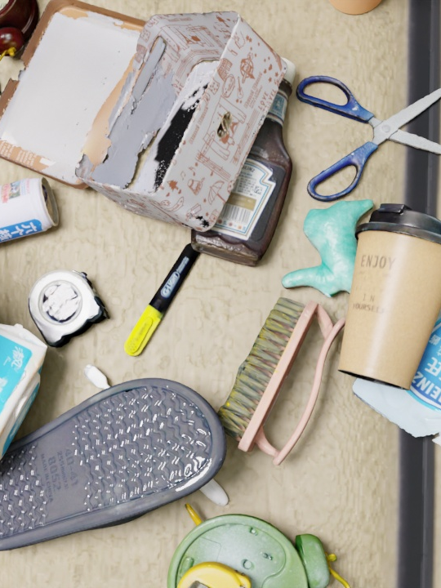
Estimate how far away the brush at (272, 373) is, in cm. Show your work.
Edges: (319, 304), (245, 451)
Real span across the line of sight ~ 14.5 cm
Apparent span = sqrt((319 - 245)**2 + (451 - 304)**2) = 165 px
Focal length ~ 750 px
Distance from the camera = focal length * real span / apparent span = 750 * 14.5 / 165 = 65.9 cm
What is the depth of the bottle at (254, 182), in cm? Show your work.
Edges: (294, 65), (198, 251)
Real span across the line of sight ~ 19.7 cm
Apparent span = sqrt((294 - 198)**2 + (251 - 65)**2) = 209 px
Distance from the camera = focal length * real span / apparent span = 750 * 19.7 / 209 = 70.7 cm
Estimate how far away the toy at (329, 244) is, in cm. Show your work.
Edges: (355, 200), (328, 297)
Real span across the line of sight ~ 9.2 cm
Apparent span = sqrt((355 - 328)**2 + (297 - 200)**2) = 101 px
Distance from the camera = focal length * real span / apparent span = 750 * 9.2 / 101 = 68.3 cm
